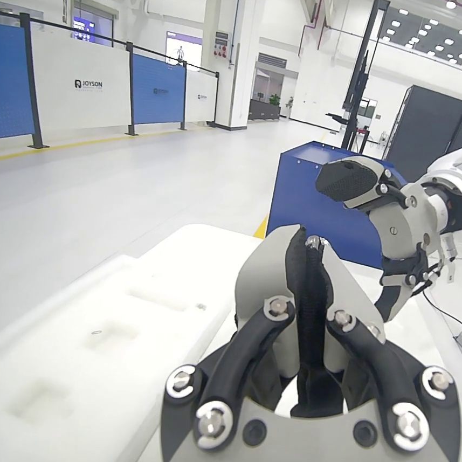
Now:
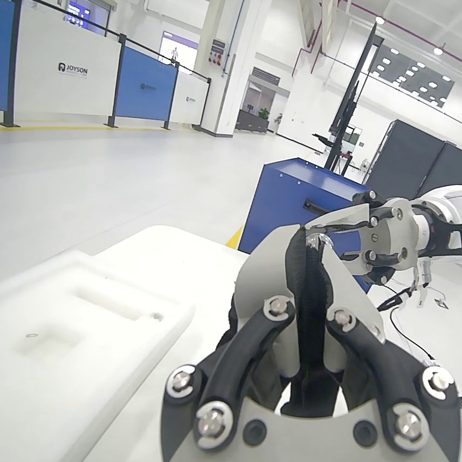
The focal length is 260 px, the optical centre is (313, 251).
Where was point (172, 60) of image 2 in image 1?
[179, 60]
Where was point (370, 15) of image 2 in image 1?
out of view
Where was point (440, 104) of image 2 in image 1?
[459, 62]
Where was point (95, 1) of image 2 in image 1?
[97, 13]
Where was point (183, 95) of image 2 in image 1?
[194, 94]
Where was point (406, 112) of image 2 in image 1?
[423, 75]
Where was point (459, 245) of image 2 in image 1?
out of view
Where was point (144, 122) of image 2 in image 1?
[162, 126]
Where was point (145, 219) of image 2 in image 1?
[176, 219]
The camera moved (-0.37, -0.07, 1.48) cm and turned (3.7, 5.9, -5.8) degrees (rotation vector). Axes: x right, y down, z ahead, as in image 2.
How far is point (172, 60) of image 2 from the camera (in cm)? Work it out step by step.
Same point in image 1: (179, 60)
Lens distortion: too large to triangulate
Estimated depth ~ 414.2 cm
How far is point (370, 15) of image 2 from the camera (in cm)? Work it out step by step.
Same point in image 1: out of view, so can't triangulate
Estimated depth ~ 576.2 cm
